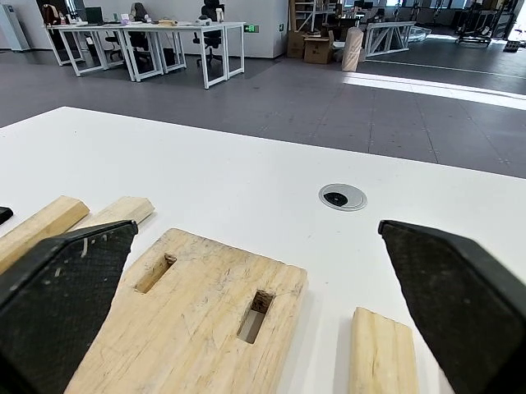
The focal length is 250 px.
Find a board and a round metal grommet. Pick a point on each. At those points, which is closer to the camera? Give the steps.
Board: at (382, 349), depth ≈ 15.9 cm
Round metal grommet: at (339, 196), depth ≈ 31.9 cm
Comparison: 15.9 < 31.9
Closer to the camera: board
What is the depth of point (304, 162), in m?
0.39
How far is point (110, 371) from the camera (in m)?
0.15
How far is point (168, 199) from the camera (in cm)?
32.0
